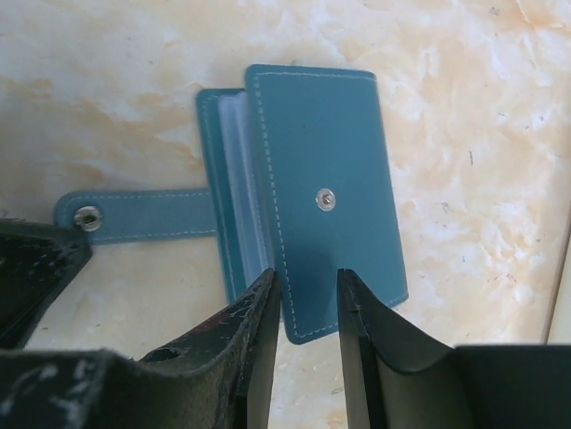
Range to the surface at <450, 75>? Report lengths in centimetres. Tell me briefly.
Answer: The surface at <450, 75> is at a depth of 20.7 cm.
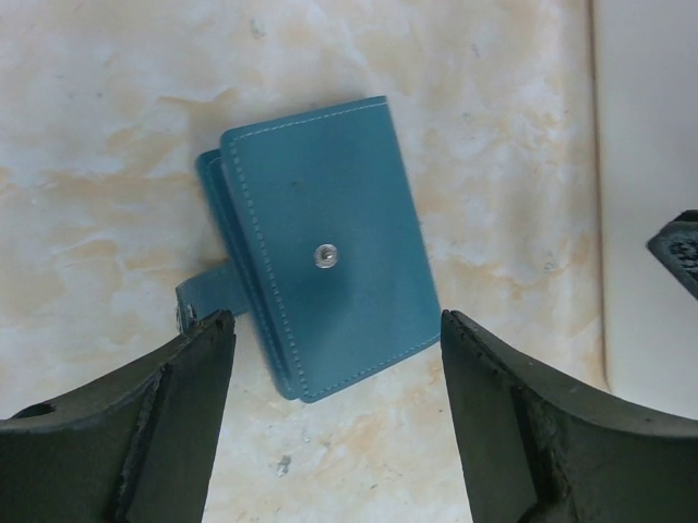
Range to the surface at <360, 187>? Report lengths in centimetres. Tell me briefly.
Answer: The surface at <360, 187> is at a depth of 18.0 cm.
